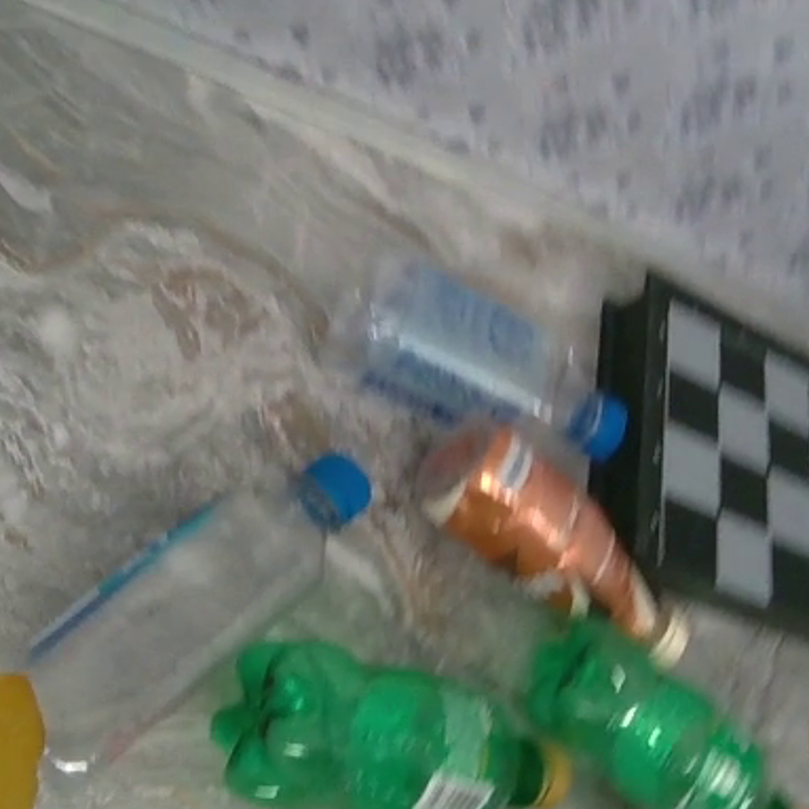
Input: Give the bottle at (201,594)'s location relative to the fingertip point as (x, y, z) in m; axes follow the camera with x right, y up, z forward.
Output: (-0.080, -0.035, 0.217)
